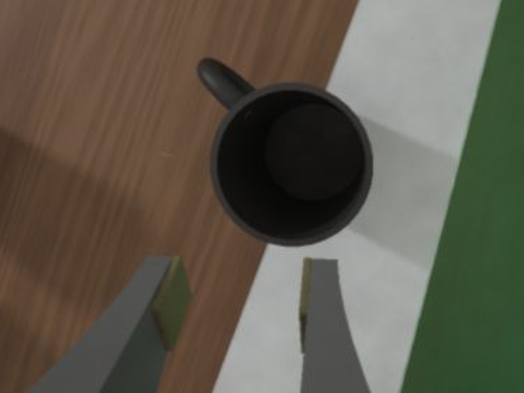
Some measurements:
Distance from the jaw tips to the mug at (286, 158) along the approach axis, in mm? Approx. 170 millimetres.
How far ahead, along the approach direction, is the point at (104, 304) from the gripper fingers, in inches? Approx. 5.0 inches.
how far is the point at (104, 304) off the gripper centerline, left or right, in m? 0.138 metres left.
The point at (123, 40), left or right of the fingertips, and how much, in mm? 120 millimetres left.
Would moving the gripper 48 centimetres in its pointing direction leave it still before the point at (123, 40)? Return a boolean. False
